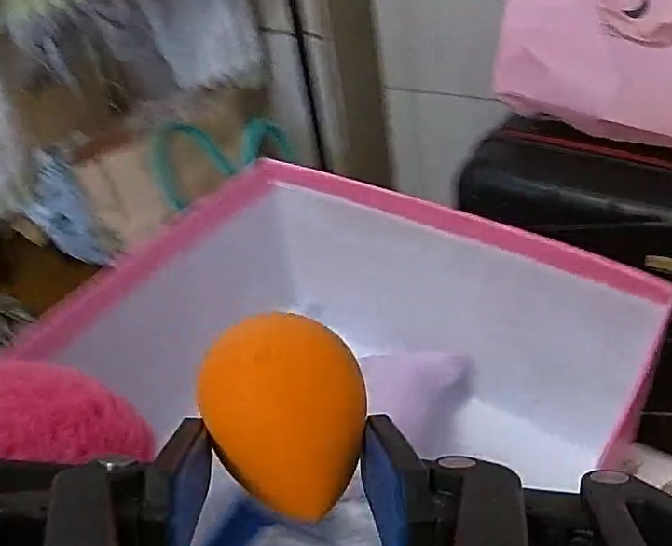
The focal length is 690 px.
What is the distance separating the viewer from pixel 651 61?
2.211ft

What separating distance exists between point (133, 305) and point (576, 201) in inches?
22.76

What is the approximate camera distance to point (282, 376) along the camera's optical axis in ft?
0.450

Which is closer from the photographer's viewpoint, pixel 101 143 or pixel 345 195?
pixel 345 195

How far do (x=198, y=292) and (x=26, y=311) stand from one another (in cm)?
134.5

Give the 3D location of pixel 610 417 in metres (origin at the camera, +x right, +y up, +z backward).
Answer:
(0.121, -0.063, -0.285)

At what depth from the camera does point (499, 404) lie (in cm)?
32.7

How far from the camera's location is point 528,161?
2.583 ft

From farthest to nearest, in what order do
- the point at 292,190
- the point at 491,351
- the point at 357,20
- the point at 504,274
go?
1. the point at 357,20
2. the point at 292,190
3. the point at 491,351
4. the point at 504,274

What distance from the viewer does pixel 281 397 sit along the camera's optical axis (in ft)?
0.441

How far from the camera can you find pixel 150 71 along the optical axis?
1431 millimetres

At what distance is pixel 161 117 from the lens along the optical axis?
45.80 inches

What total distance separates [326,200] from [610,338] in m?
0.143

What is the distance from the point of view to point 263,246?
35.2 centimetres

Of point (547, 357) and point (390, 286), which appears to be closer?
point (547, 357)

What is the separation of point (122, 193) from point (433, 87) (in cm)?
54.1

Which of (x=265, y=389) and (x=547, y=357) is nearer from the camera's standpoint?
(x=265, y=389)

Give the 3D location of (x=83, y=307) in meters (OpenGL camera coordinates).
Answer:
(-0.102, -0.014, -0.270)

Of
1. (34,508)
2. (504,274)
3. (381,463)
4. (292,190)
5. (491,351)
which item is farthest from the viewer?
(292,190)

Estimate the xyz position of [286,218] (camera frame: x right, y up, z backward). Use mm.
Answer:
(-25, 27, -350)

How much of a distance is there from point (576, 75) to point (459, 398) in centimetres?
52.8

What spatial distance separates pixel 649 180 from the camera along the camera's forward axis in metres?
0.716

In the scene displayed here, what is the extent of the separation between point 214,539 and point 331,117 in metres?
1.063
